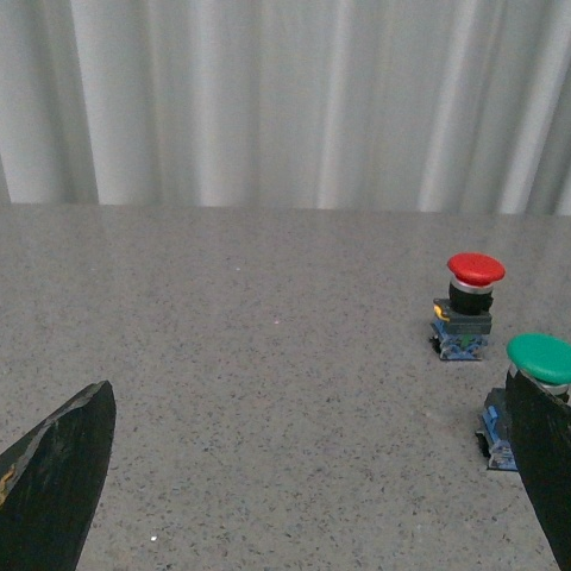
How wide do my fingers need to spread to hold the red-capped button at <475, 268>? Roughly is fine. Don't use digits.
Thirty-seven millimetres
In this image, which is closer: the green-capped button at <553, 362> or the red-capped button at <475, 268>?
The green-capped button
Give the 3D distance separating the green-capped button at <553, 362> and the red-capped button at <475, 268>. Roughly is fine. Don't use digits.
One hundred five millimetres
